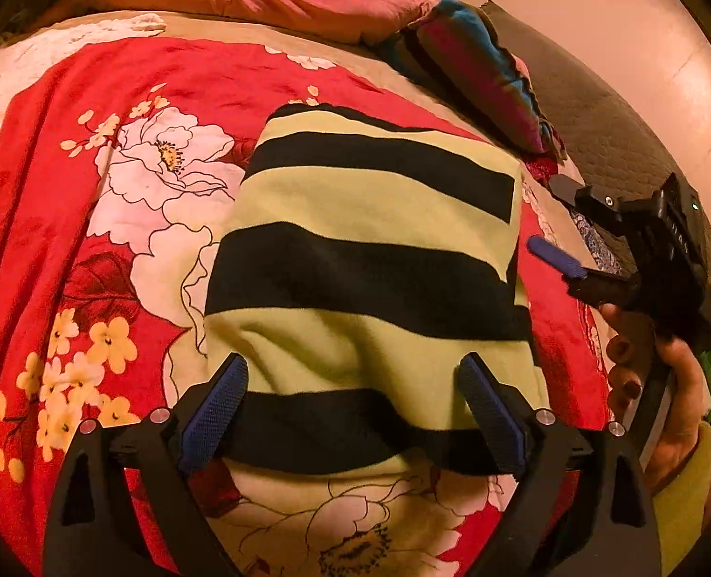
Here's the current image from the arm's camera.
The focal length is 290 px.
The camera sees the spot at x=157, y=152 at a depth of 16.1 centimetres.
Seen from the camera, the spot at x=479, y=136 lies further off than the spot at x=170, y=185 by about 41.4 centimetres.
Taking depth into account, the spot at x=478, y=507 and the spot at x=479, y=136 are 70.6 centimetres apart.
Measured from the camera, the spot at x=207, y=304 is 12.4 centimetres away.
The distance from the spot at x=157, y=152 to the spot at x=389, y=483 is 27.3 centimetres.
